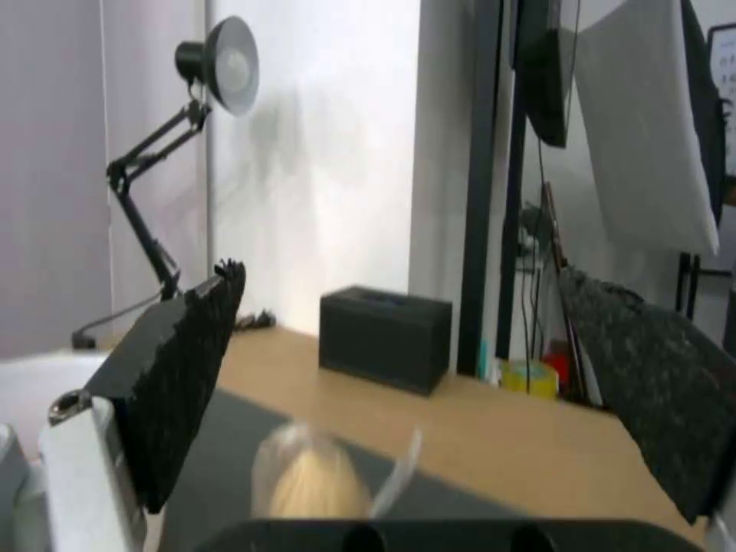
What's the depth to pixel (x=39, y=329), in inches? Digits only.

36.6

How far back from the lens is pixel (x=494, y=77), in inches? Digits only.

27.9

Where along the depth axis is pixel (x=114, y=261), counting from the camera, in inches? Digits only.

42.3

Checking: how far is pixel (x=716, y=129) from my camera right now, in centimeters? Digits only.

130.1

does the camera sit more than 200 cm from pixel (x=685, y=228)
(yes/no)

no

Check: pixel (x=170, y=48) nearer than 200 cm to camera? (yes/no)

yes

